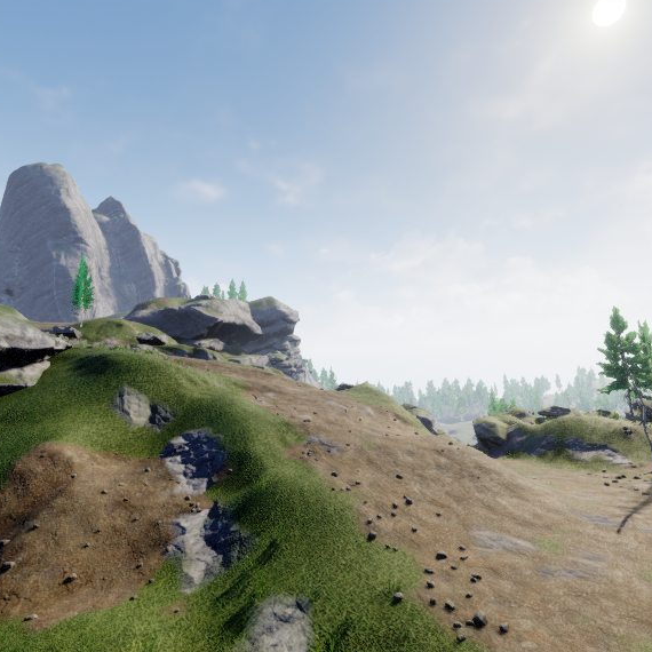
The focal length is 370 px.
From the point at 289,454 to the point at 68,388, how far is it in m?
16.3

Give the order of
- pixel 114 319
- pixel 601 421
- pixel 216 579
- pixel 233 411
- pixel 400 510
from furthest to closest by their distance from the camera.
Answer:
pixel 114 319
pixel 601 421
pixel 233 411
pixel 400 510
pixel 216 579

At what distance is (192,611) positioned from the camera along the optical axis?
36.4ft

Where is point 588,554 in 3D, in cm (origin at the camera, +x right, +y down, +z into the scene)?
(858, 746, 1204)

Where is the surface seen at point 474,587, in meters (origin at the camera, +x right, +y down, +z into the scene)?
(4.20, 7.41, 10.54)

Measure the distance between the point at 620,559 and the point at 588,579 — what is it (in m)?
1.98

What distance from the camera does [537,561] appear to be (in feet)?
38.5

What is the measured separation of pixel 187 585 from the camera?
12.3 m

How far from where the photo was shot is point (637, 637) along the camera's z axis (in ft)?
27.3

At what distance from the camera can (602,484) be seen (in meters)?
20.5

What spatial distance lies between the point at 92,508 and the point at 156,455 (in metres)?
5.03

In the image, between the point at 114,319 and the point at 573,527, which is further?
the point at 114,319

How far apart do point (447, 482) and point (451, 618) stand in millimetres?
8132

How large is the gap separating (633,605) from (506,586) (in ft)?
9.67

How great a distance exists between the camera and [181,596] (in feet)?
38.6

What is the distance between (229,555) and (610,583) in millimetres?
11754

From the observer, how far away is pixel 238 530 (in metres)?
14.3

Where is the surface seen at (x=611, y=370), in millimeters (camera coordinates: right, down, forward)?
(31254, 4871, 39651)

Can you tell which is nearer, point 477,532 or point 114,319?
point 477,532

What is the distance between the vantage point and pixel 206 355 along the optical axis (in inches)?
1973

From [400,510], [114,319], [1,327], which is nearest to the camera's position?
[400,510]

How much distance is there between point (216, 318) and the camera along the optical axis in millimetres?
69215

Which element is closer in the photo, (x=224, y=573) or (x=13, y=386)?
(x=224, y=573)
